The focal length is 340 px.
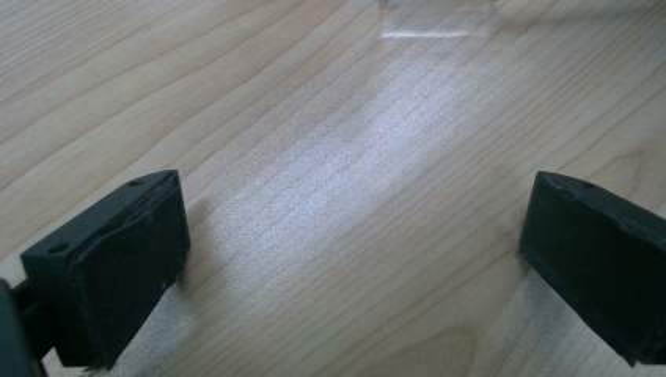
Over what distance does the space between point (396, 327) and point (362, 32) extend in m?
0.098

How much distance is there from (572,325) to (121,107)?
14.9 cm

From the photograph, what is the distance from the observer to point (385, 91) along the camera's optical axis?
11.4 centimetres

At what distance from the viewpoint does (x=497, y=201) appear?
0.102 metres

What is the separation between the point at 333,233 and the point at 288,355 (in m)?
0.034

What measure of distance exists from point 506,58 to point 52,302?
13.9 cm

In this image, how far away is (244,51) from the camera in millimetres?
118

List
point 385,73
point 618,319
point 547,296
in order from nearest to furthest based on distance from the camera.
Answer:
1. point 618,319
2. point 547,296
3. point 385,73

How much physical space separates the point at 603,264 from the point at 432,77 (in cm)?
7.5

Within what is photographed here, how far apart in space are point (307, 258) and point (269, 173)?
0.092 ft

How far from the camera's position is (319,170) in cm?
10.4

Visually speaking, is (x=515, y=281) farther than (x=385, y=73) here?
No

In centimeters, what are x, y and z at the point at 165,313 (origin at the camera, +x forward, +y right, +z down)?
(9.1, -4.5, 3.3)

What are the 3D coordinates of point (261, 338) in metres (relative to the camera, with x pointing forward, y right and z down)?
(0.089, -0.019, 0.039)

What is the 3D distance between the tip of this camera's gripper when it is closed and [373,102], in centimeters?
2.5

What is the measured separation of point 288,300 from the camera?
9.2 cm

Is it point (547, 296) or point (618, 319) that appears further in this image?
point (547, 296)

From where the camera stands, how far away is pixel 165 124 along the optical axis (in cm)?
10.8

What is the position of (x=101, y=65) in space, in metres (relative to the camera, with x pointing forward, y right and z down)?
(0.116, -0.079, -0.042)

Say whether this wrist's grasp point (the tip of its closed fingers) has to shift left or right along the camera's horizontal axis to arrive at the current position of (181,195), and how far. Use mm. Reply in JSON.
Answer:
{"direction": "left", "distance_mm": 41}

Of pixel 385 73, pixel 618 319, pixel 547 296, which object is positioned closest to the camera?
pixel 618 319

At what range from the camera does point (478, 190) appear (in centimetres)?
10.3

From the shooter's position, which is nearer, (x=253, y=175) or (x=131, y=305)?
(x=131, y=305)

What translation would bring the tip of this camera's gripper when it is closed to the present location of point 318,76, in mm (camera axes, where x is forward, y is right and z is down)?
(8, -10, -33)

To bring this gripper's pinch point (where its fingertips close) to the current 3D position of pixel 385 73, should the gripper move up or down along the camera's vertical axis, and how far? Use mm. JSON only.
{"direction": "up", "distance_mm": 35}

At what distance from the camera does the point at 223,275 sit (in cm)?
9.4

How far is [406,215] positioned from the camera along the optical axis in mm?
100
